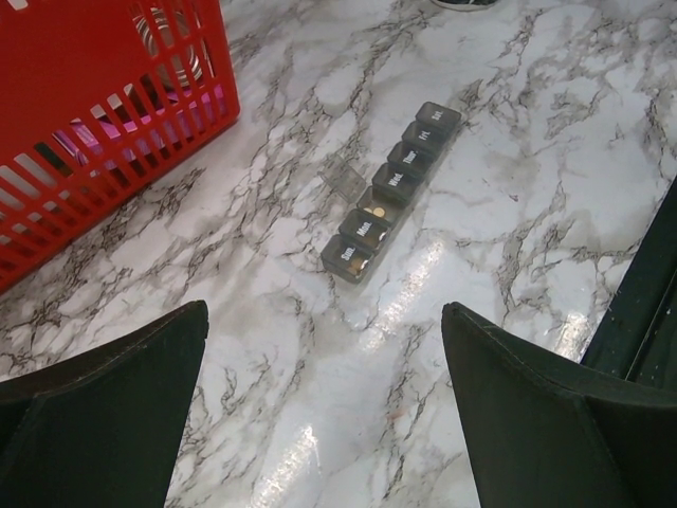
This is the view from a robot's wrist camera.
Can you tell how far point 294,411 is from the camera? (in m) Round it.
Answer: Estimated at 0.31 m.
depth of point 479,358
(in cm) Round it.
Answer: Looks like 11 cm.
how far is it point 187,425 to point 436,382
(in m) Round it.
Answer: That's roughly 0.19 m.
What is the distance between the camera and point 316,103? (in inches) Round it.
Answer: Approximately 18 in.
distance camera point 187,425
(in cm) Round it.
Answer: About 31 cm from the camera.
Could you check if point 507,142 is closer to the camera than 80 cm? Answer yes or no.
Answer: Yes
